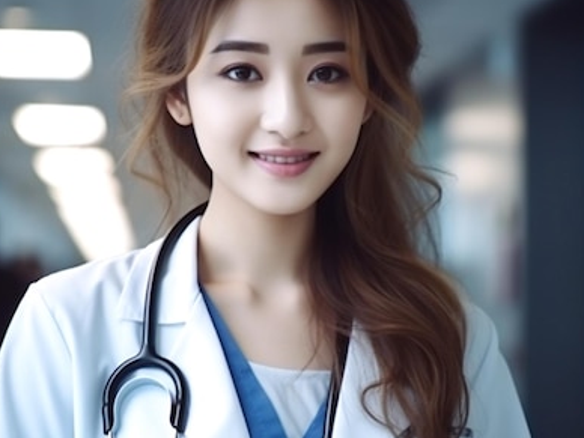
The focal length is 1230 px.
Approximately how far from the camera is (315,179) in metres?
1.40

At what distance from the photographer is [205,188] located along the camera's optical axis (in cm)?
165

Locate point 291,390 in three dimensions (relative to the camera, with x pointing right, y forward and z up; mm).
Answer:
(-1, 1444, -201)

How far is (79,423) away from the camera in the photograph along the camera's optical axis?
135cm

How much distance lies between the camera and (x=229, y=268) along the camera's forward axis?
1550 millimetres

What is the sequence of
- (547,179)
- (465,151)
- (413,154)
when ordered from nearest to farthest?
(413,154)
(547,179)
(465,151)

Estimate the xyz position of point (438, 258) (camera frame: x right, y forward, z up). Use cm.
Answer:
(21, 177, -6)

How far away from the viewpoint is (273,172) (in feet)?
4.57

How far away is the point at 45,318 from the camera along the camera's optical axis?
139 centimetres

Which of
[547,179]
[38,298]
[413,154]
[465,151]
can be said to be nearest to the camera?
[38,298]

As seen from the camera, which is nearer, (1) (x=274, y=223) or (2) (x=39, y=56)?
(1) (x=274, y=223)

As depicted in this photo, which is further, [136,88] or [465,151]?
[465,151]

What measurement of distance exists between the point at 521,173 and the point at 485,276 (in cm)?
164

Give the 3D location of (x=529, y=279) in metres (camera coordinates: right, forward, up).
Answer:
(1.37, 7.07, -0.35)

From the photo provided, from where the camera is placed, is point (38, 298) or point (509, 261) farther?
point (509, 261)

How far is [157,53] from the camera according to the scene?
1.48 meters

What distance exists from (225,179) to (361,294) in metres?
0.24

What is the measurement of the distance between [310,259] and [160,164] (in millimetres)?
237

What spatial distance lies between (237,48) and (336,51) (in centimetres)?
11

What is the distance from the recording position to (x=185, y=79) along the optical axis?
4.82 feet

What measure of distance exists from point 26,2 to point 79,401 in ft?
19.0

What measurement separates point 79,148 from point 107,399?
11522 mm

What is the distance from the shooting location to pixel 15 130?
11.8 m
